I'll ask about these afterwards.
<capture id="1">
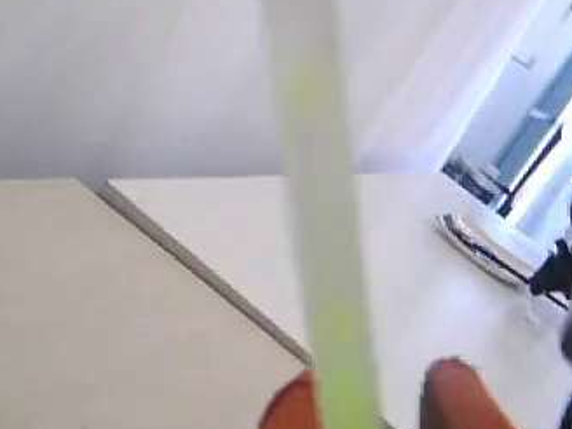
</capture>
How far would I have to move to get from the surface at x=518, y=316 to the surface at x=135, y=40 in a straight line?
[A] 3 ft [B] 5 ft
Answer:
[A] 3 ft
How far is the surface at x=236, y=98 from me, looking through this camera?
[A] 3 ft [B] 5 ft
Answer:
[B] 5 ft
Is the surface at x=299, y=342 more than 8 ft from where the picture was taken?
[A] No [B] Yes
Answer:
[A] No
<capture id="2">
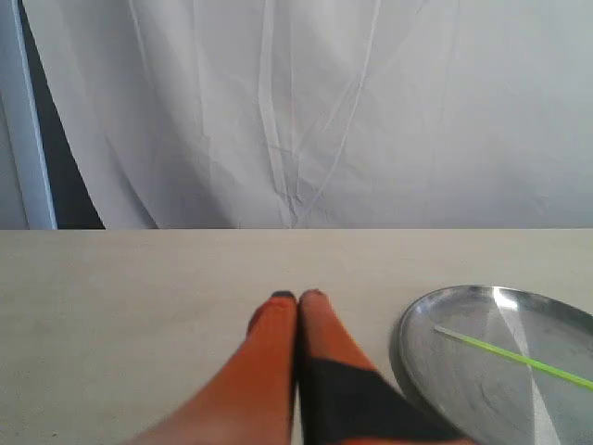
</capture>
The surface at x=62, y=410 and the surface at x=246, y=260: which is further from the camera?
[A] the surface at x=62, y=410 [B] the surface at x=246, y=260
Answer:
[B] the surface at x=246, y=260
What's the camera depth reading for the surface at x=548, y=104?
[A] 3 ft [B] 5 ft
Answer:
[A] 3 ft
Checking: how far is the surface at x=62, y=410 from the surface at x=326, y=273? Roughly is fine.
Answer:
1 ft.
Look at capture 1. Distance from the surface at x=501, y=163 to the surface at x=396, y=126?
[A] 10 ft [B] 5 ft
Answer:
[A] 10 ft
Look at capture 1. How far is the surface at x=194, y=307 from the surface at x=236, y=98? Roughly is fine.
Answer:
2 ft.
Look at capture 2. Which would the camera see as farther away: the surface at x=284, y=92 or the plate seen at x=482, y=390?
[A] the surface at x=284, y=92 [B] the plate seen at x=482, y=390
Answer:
[A] the surface at x=284, y=92
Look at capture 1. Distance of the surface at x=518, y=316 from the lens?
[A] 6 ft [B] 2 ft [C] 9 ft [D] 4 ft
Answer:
[A] 6 ft
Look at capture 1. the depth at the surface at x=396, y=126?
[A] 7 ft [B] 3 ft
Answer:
[A] 7 ft
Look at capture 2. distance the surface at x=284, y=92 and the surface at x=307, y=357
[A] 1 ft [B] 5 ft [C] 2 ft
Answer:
[C] 2 ft
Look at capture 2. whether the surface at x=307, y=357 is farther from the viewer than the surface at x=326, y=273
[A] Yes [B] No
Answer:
[B] No
